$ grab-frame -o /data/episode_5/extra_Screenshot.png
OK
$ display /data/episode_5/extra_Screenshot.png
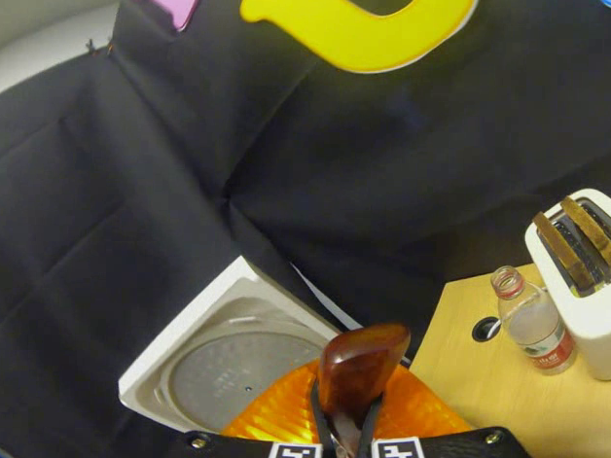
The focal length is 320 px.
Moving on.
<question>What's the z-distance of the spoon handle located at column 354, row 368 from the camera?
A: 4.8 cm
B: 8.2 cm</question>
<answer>B</answer>
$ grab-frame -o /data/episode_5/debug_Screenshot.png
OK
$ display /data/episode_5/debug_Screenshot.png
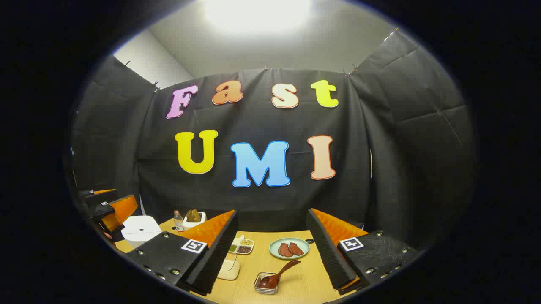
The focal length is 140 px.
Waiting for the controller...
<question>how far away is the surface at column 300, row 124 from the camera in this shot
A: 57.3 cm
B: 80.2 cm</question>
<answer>B</answer>
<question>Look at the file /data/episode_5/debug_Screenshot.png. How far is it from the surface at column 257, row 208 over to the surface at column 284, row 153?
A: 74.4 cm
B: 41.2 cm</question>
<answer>B</answer>
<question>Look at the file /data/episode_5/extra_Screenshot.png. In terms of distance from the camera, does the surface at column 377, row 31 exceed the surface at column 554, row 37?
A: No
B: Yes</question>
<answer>B</answer>
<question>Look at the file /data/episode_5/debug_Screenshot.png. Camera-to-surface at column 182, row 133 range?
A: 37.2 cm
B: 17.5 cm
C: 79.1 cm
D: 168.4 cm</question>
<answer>C</answer>
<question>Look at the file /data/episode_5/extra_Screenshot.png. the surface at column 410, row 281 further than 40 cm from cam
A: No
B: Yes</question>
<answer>B</answer>
